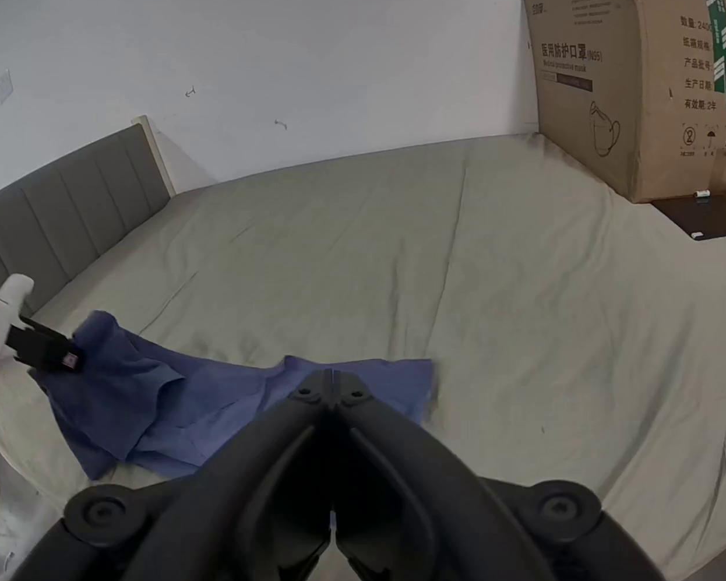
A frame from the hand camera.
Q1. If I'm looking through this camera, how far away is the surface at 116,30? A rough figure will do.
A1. ~799 millimetres

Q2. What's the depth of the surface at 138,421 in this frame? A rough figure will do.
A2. ~321 millimetres

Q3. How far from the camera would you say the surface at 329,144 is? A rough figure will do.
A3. ~1113 millimetres

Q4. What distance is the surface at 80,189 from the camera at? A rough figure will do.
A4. ~774 millimetres

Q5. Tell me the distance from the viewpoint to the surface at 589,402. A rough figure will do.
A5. ~280 millimetres

